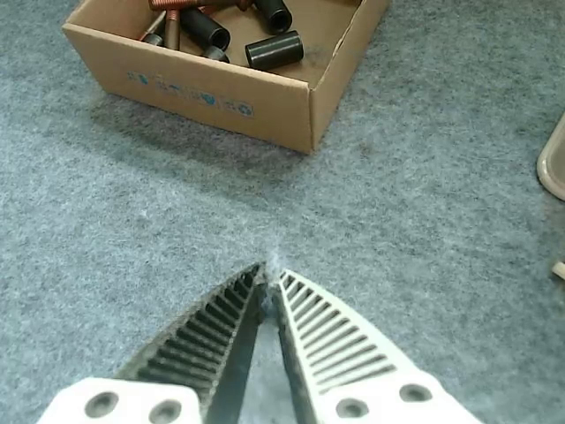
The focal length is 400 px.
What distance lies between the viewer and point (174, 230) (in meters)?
0.213

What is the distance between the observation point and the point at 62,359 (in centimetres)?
18.4

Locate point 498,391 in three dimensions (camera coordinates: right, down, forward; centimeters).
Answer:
(9.0, 7.6, 16.6)

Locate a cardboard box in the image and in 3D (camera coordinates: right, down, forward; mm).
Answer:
(221, 88), at (-32, -64, 212)

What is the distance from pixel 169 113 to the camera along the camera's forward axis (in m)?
0.254

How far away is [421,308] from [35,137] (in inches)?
9.75

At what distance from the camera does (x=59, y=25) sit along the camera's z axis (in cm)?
31.0

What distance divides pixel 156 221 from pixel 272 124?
0.082m

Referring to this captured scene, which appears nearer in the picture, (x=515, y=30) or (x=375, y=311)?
(x=375, y=311)

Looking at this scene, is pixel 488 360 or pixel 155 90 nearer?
pixel 488 360

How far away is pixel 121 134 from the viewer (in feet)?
0.816

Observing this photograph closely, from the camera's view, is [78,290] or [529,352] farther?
[78,290]

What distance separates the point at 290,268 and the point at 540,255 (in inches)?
4.78

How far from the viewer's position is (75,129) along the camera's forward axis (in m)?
0.254

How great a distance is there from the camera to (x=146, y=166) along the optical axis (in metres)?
0.236

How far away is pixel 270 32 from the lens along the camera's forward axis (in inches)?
10.98

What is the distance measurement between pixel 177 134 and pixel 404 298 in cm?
16.0

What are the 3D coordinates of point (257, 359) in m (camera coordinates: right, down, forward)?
(-0.010, 0.066, 0.175)
